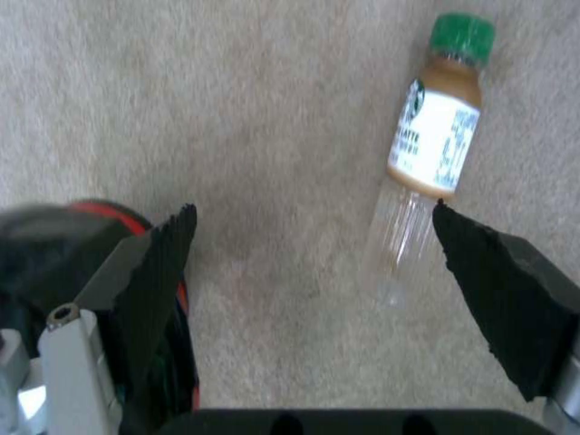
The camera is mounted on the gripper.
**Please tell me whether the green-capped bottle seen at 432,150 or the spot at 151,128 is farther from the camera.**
spot at 151,128

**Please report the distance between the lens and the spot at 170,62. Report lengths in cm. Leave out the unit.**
33.2

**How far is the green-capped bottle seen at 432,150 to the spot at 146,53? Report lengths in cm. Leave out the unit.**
32.0

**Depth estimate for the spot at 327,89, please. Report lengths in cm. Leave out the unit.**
27.5

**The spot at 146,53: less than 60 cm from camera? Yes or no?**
yes

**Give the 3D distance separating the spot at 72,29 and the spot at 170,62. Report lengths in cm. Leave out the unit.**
15.8

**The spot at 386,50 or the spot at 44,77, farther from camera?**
spot at 44,77

